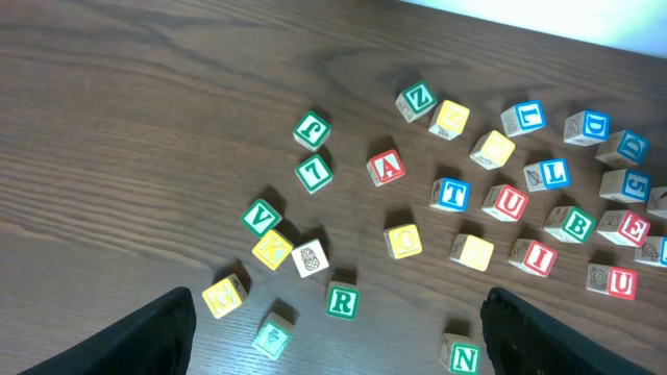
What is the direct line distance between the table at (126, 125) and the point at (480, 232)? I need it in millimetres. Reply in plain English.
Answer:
The distance separating the table at (126, 125) and the point at (480, 232) is roughly 419 millimetres.
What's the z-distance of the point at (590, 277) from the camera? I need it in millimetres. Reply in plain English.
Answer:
The estimated depth of the point at (590, 277) from the camera is 382 millimetres.
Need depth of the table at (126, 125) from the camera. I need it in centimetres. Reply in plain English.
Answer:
The distance from the camera to the table at (126, 125) is 37.8 centimetres.
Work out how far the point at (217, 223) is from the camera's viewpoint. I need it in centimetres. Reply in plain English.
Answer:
Looking through the camera, the point at (217, 223) is about 37.2 centimetres away.
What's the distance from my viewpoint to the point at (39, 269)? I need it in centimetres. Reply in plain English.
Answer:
The point at (39, 269) appears at a camera distance of 35.6 centimetres.
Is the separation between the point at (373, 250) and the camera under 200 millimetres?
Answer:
no
